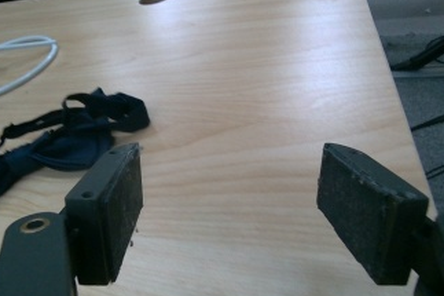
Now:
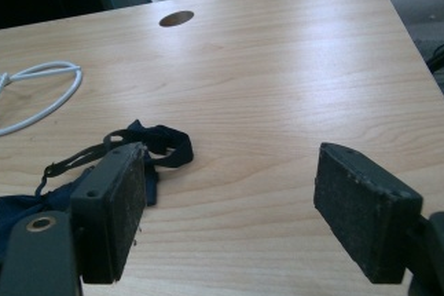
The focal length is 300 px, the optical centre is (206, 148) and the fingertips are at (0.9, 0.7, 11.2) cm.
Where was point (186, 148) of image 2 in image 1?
[141, 113]
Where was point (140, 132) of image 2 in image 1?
[101, 99]
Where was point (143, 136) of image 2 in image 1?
[103, 103]
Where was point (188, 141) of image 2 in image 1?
[143, 107]
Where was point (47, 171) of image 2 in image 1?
[5, 132]
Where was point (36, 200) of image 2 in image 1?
out of view
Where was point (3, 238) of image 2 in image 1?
out of view
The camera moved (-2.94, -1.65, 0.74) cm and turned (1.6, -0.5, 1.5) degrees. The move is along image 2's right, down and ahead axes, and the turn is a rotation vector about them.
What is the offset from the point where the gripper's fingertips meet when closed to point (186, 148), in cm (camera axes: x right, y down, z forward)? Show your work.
Match in image 1: (141, 113)
Lens distortion: small
Without the rotation = (141, 113) rotated by (-1.6, 0.5, -1.5) degrees = (143, 123)
Shift in x = 143 - 186 = -43 px
Pixels from centre = 143 - 206 = -63 px
Depth = (focal length * move right - pixels from centre * move ahead) / shift = (300 * (-2.94) - (-63) * 0.74) / (-43) = (-882 - (-46.62)) / (-43) = -835.38 / (-43) = 19.4 cm
Right of the camera = (x - centre x) * depth / focal length = (186 - 206) * 19.4 / 300 = -1.3 cm
Down from the camera = (y - centre y) * depth / focal length = (148 - 148) * 19.4 / 300 = 0.0 cm
From the fingertips = (right, down, depth) - fingertips = (-1.3, 0.0, 19.4) - (0.9, 0.7, 11.2) = (-2.2, -0.7, 8.2) cm
Is that point where the fingertips would close? no
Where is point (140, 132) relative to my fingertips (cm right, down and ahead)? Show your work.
Match in image 1: (101, 99)
Lens distortion: small
Without the rotation = (101, 99) rotated by (-1.6, 0.5, -1.5) degrees = (103, 110)
Shift in x = 103 - 140 = -37 px
Pixels from centre = 103 - 206 = -103 px
Depth = (focal length * move right - pixels from centre * move ahead) / shift = (300 * (-2.94) - (-103) * 0.74) / (-37) = (-882 - (-76.22)) / (-37) = -805.78 / (-37) = 21.8 cm
Right of the camera = (x - centre x) * depth / focal length = (140 - 206) * 21.8 / 300 = -4.8 cm
Down from the camera = (y - centre y) * depth / focal length = (132 - 148) * 21.8 / 300 = -1.2 cm
From the fingertips = (right, down, depth) - fingertips = (-4.8, -1.2, 21.8) - (0.9, 0.7, 11.2) = (-5.7, -1.9, 10.6) cm
Is that point where the fingertips would close? no
